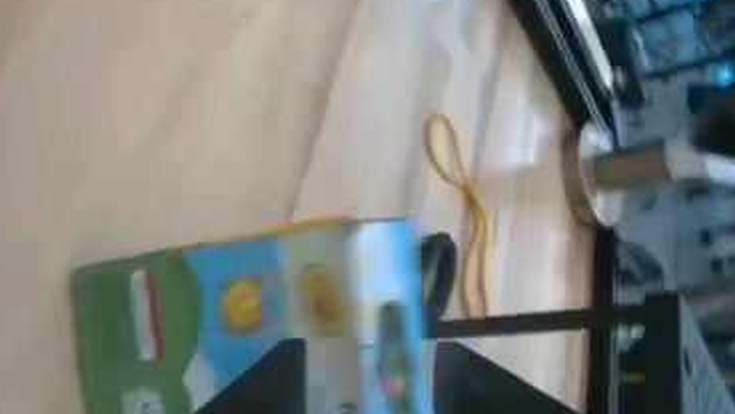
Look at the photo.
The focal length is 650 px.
| fingertip distance (the box @ column 190, row 309) | 6.8 cm |
